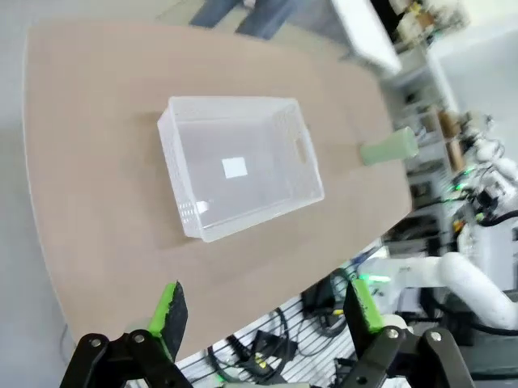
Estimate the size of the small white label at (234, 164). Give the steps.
Physical size: about 3.6 cm
Endpoints: (233, 157), (236, 176)
Size in pixels = sqrt((236 - 233)^2 + (176 - 157)^2) = 19 px
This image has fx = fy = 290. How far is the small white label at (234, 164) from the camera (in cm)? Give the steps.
Depth = focal length * physical size / size in pixels = 290 * 3.6 / 19 = 54.9 cm
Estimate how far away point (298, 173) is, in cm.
60.8
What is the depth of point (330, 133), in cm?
75.1
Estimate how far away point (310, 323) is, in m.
0.787
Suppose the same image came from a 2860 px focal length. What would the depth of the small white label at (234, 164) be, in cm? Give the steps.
Depth = focal length * physical size / size in pixels = 2860 * 3.6 / 19 = 541.9 cm
